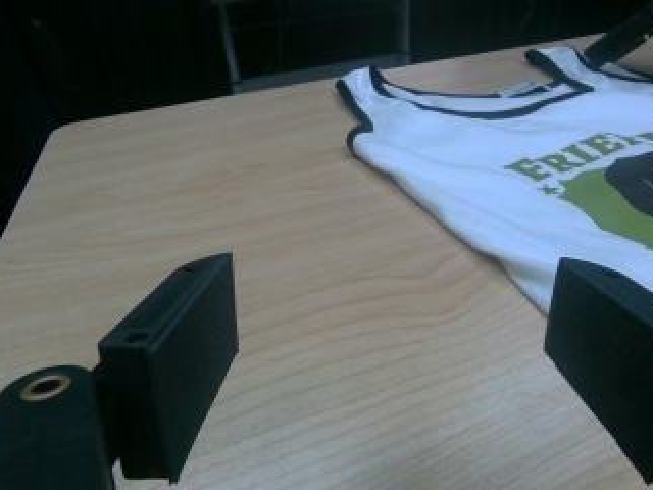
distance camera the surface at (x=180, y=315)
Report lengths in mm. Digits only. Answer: 75
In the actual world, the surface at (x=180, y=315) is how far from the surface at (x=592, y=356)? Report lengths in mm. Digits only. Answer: 76
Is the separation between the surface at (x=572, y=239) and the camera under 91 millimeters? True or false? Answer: False.
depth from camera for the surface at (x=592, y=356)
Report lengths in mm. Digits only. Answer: 81
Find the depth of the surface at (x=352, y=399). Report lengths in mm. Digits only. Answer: 153
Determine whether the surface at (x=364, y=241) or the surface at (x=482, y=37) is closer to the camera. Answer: surface at (x=364, y=241)
